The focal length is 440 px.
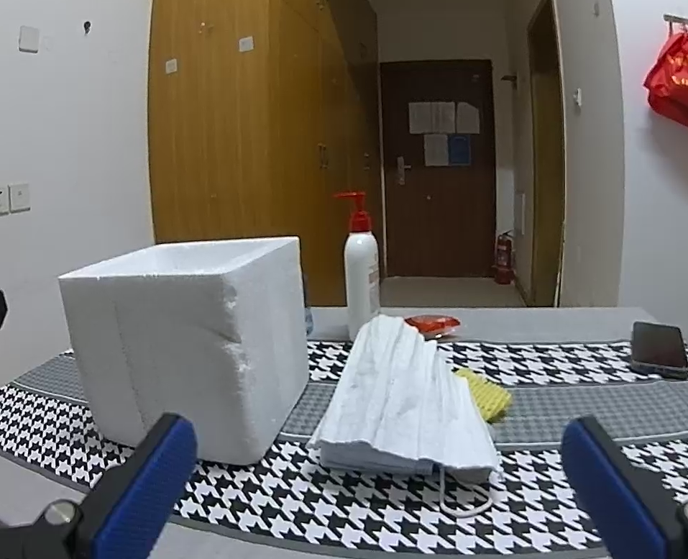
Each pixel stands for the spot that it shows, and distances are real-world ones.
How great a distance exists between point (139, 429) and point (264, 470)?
0.394 feet

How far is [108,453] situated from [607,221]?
1664 mm

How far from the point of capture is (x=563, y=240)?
2.071m

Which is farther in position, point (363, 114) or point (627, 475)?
point (363, 114)

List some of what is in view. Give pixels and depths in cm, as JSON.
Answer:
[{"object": "red packet", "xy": [433, 321], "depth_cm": 58.8}, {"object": "white foam box", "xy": [190, 349], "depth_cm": 31.7}, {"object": "yellow cloth", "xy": [489, 393], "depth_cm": 38.8}, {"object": "pump bottle", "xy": [363, 273], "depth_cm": 57.1}, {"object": "dark phone", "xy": [659, 349], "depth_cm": 45.0}]

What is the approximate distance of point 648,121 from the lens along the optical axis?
1.155 metres

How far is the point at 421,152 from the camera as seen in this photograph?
393.2 cm

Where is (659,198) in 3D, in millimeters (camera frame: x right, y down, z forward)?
(1067, -285, 1203)

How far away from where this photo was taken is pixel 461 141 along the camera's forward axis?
3821 mm

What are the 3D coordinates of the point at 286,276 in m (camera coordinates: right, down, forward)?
(-0.055, -0.003, 0.420)

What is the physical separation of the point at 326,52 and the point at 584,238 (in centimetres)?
168.3

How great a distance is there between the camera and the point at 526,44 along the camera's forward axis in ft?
8.647

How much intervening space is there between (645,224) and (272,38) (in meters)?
1.548

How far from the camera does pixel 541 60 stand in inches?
98.53

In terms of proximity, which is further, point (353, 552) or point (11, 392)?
point (11, 392)

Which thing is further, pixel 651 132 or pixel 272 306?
pixel 651 132

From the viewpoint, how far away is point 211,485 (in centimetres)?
31.1

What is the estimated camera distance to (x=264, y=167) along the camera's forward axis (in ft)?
5.395
